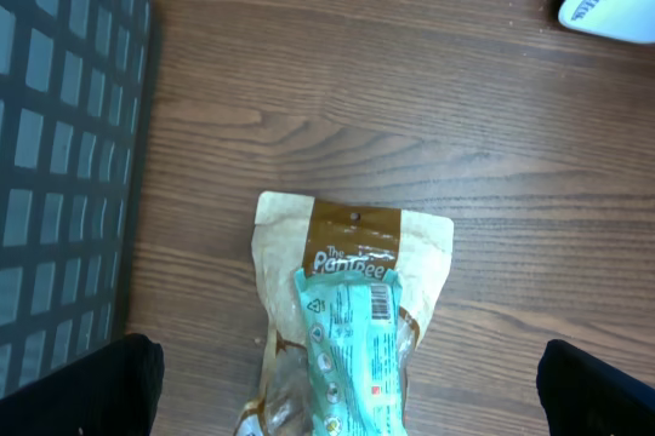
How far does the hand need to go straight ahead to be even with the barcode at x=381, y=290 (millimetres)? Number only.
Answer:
154
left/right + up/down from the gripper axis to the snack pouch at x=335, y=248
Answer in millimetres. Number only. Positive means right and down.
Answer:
-7, 75
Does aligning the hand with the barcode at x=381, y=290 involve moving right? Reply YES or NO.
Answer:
YES
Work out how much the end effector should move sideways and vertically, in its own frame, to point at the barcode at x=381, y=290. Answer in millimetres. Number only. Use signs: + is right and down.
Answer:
25, 93
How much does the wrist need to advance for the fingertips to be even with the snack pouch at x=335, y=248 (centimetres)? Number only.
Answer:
17.9
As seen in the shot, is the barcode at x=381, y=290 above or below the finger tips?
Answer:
above
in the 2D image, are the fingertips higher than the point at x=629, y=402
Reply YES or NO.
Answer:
YES
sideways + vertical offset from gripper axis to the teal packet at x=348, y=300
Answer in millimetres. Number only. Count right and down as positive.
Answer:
3, 95
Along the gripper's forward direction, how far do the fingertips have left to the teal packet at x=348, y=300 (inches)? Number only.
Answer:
5.7
